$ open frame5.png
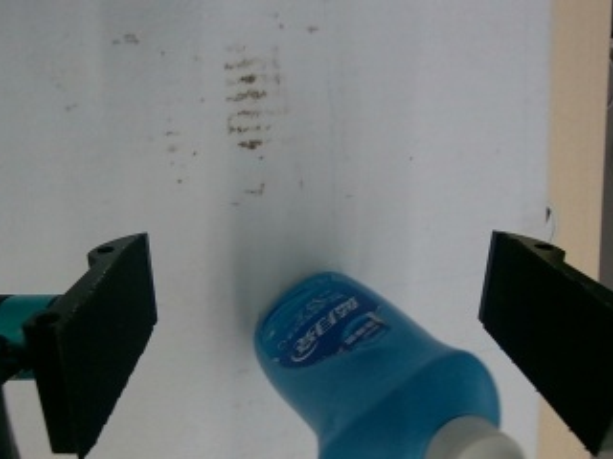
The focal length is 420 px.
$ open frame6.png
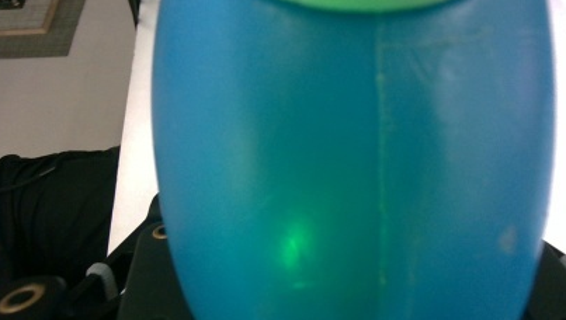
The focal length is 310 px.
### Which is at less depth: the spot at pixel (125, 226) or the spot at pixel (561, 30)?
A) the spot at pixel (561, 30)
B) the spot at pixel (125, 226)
B)

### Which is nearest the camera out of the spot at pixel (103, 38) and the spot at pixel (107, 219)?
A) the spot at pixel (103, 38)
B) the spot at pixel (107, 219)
B)

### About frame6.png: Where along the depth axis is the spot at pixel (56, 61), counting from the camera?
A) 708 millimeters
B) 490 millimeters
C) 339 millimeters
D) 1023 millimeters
D)

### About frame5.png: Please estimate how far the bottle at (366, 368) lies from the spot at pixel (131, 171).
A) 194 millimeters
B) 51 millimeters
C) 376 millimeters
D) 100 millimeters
A)

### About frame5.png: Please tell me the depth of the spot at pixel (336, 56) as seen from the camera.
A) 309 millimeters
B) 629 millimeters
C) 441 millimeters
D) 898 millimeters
A)

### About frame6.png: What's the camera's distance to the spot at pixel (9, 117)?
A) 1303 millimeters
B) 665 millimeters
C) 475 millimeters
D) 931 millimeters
D)

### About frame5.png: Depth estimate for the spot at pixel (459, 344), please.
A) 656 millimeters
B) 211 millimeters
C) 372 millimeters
C)

